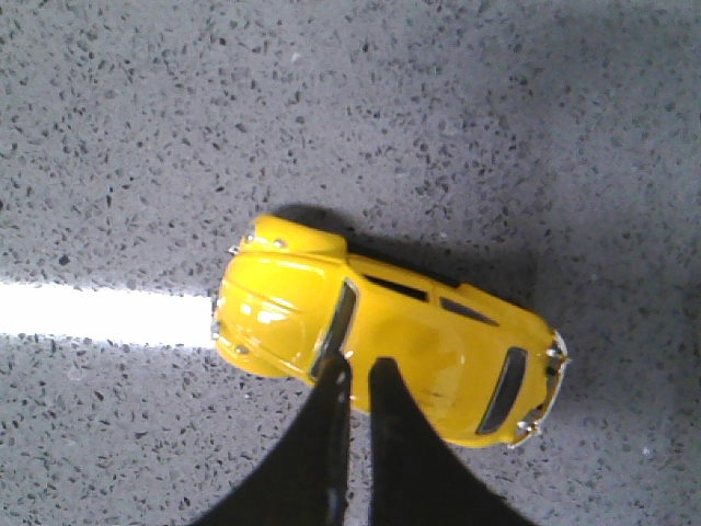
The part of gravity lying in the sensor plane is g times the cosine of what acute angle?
85 deg
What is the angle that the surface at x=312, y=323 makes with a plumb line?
70 deg
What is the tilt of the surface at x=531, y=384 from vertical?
51 deg
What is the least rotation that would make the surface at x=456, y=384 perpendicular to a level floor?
82 deg
